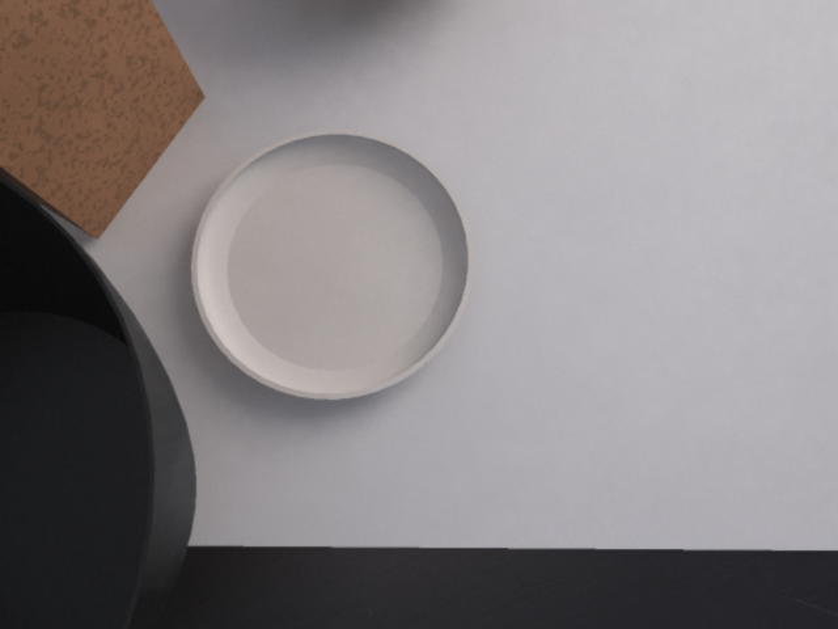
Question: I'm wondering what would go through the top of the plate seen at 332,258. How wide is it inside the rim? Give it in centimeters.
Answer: 12.5 cm

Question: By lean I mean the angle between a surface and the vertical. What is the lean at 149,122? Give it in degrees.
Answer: 0°

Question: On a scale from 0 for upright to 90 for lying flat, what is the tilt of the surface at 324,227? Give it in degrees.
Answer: 90°

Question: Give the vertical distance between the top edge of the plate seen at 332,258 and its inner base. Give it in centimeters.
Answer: 0.9 cm

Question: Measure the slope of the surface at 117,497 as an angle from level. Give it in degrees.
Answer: 0°

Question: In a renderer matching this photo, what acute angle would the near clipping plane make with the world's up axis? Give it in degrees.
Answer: 77°

